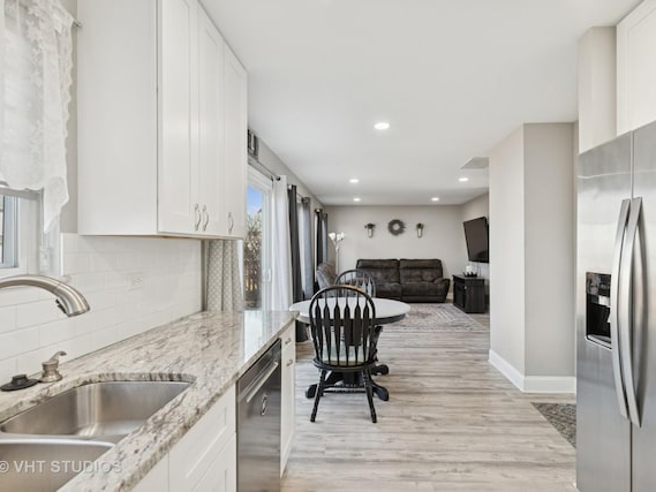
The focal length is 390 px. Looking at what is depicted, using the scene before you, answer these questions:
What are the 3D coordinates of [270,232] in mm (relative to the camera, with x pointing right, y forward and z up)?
(-729, 4879, 175)

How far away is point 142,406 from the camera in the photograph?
4.25ft

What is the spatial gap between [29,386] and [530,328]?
3650 millimetres

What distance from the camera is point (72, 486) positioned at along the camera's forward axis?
0.68 meters

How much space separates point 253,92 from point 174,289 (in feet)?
5.16

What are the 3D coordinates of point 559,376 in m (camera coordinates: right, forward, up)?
(2.10, 3.53, -1.18)

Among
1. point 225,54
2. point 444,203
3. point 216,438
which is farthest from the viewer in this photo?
point 444,203

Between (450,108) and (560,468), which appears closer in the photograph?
(560,468)

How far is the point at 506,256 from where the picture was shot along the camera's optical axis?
3999 mm

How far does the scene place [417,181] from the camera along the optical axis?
6.65 meters

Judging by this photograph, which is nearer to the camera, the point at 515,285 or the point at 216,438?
the point at 216,438

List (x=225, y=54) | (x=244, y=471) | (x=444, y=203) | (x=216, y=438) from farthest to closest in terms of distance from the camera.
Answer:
(x=444, y=203)
(x=225, y=54)
(x=244, y=471)
(x=216, y=438)

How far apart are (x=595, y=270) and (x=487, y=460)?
4.56 ft

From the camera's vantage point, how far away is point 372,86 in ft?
9.03

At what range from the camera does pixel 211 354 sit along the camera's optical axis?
1.55 meters

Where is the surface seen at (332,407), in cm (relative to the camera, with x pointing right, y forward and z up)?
(4, 320, -133)

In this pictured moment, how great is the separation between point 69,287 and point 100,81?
93cm

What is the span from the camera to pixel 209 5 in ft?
6.11

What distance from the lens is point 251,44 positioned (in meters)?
2.22

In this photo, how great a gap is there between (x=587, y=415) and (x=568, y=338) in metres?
1.94

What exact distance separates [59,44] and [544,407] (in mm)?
3851

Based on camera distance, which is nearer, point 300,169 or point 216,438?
point 216,438

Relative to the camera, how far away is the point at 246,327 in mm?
2078
